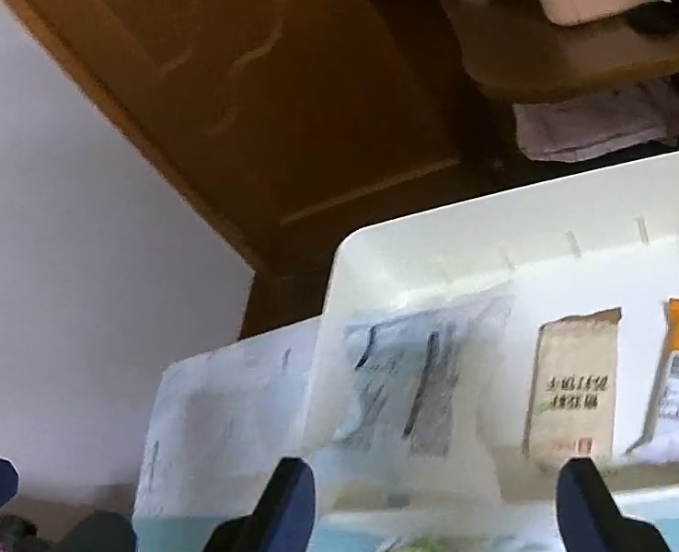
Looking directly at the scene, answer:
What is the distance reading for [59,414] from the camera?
103.8cm

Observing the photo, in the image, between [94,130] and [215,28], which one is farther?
[94,130]

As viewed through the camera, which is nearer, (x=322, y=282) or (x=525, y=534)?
(x=525, y=534)

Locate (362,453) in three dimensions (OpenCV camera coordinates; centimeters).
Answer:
(1.2, 9.9, 30.4)

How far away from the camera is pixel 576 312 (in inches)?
16.34

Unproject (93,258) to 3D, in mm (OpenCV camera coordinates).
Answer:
(-577, -48, 1228)

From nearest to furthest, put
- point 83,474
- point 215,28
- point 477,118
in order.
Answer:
point 83,474
point 215,28
point 477,118

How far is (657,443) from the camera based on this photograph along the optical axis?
302mm

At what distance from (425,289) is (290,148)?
973 mm

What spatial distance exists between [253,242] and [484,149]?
0.738 meters

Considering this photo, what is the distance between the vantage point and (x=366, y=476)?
30.5 cm

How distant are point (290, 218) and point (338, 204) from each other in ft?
0.505

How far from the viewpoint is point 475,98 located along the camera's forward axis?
122.0cm

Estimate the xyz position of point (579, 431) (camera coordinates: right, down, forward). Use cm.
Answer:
(15.9, 10.4, 34.1)

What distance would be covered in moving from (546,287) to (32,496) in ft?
3.267

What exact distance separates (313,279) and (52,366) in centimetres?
84.9

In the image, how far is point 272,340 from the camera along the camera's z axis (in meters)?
0.590

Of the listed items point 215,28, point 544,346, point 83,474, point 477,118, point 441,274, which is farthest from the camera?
point 477,118

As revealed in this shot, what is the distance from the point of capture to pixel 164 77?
49.62 inches

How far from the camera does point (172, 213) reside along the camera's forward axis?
149.0 cm

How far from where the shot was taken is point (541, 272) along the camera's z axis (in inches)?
17.83

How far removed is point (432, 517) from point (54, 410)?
3.225 ft

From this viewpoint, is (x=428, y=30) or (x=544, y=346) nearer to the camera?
(x=544, y=346)
